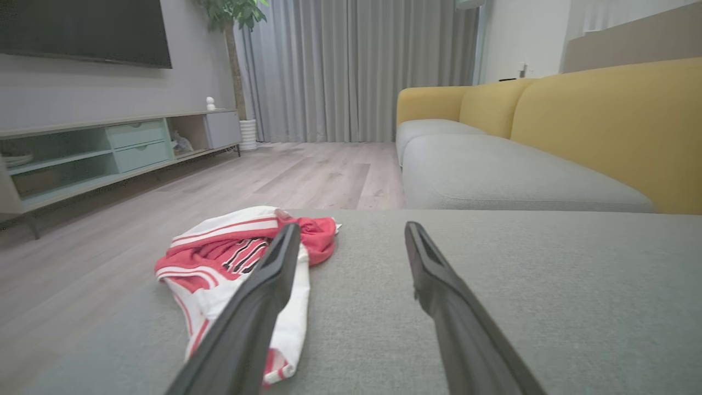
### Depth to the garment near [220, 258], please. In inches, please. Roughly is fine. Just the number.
12

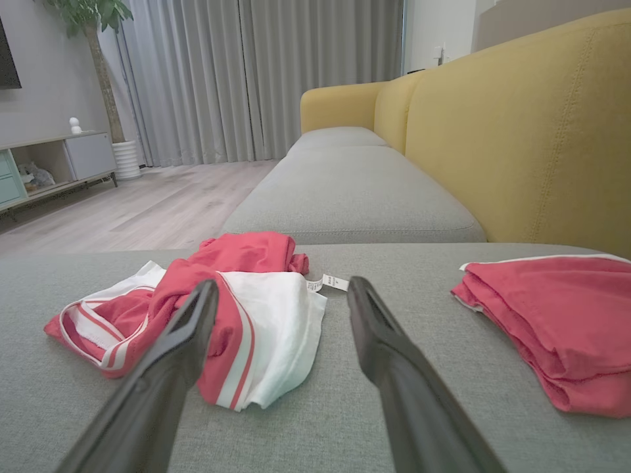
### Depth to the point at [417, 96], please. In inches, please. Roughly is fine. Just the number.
56

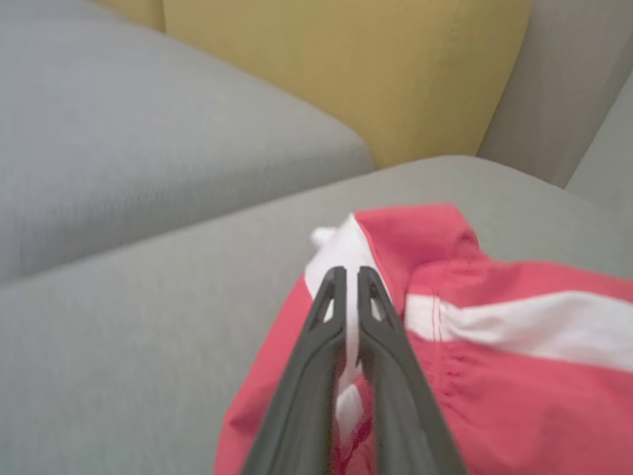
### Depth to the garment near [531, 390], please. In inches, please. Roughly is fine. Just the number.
5

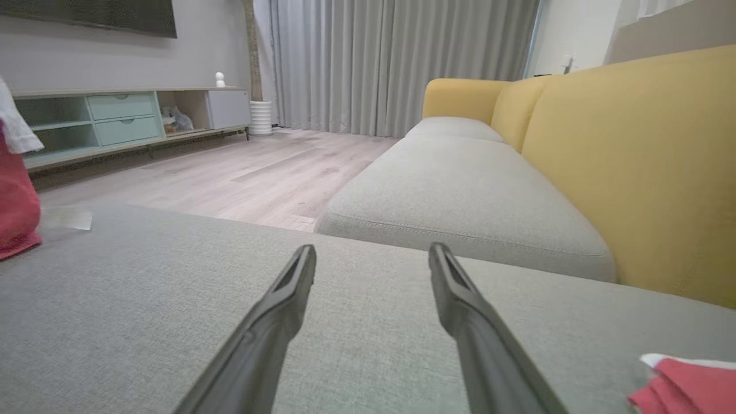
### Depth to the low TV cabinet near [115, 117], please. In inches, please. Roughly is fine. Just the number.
67

